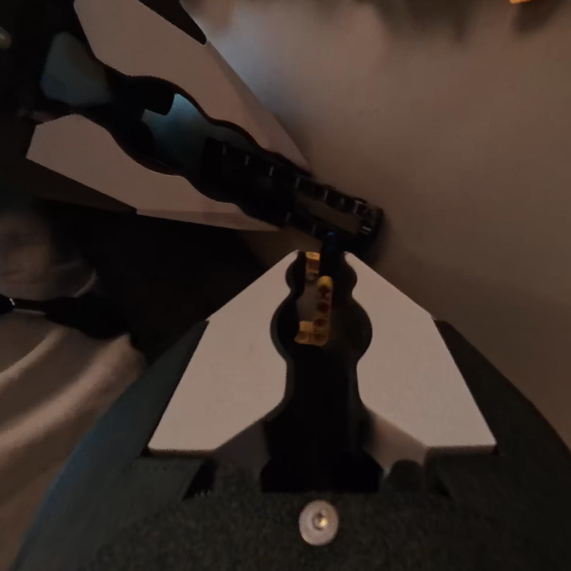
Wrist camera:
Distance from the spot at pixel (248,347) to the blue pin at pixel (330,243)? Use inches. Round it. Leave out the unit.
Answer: 3
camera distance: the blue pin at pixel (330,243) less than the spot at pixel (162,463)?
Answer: No
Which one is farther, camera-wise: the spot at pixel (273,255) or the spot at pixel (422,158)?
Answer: spot at pixel (273,255)
